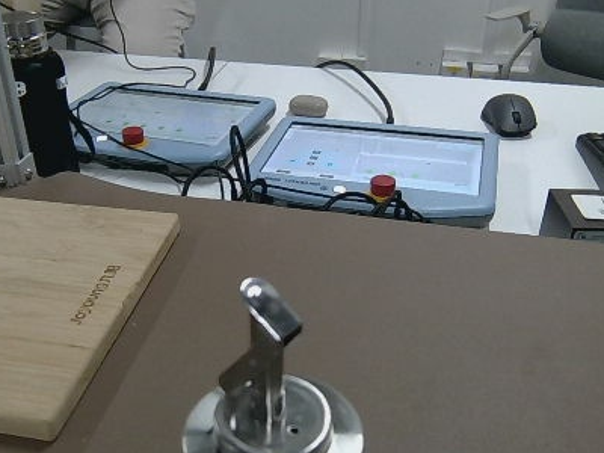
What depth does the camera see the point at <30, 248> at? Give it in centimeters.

53.8

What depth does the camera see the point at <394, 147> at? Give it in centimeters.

91.9

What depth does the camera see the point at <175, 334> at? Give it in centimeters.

47.8

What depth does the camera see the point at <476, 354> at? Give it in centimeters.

46.7

